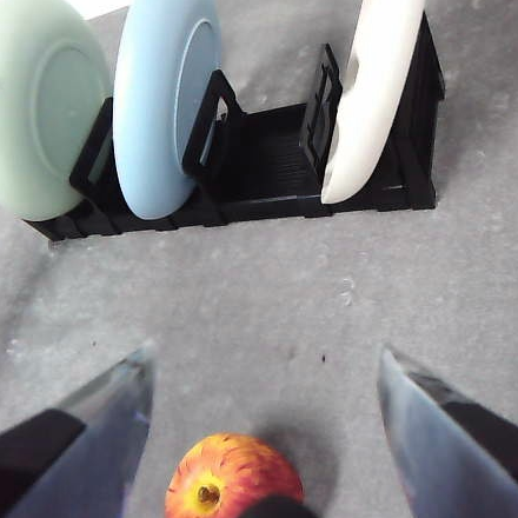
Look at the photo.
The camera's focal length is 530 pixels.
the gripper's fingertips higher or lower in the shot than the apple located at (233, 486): higher
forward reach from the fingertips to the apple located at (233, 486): 9.5 cm
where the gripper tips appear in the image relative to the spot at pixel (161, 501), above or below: above
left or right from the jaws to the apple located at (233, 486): left
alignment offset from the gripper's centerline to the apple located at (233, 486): left by 1.7 cm, down by 13.5 cm
